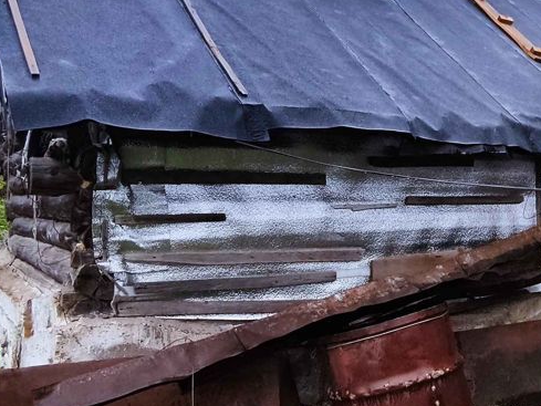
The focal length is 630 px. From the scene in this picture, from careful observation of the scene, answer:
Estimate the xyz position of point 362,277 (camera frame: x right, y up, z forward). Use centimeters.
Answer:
(78, -63, 530)

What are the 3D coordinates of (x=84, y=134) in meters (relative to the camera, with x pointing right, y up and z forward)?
(-1.24, 0.46, 4.52)

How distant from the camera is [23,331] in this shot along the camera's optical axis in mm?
5924

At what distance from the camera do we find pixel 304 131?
4.91 metres

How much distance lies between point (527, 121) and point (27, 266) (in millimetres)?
5604

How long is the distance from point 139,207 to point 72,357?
1.10 metres

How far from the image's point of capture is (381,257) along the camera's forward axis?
5361mm

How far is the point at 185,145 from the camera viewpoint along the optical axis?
4668 mm

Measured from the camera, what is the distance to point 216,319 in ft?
15.8

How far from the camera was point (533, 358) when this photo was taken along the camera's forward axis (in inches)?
221

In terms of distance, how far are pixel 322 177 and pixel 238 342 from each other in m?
1.62

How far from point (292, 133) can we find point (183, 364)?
192 cm

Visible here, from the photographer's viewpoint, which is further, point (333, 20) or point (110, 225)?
point (333, 20)

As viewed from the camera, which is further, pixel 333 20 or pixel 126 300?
pixel 333 20

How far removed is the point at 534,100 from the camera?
6.08 m

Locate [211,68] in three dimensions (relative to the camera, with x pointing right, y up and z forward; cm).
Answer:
(-41, 99, 475)

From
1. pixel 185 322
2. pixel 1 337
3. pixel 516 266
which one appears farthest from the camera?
pixel 1 337

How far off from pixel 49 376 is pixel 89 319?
52cm

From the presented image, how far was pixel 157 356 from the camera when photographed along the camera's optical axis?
3917mm

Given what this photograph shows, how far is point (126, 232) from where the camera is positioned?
4584 mm

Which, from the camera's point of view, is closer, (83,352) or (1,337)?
(83,352)

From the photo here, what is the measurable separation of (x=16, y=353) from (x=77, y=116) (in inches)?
126

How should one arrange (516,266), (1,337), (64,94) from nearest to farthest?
(64,94) < (516,266) < (1,337)
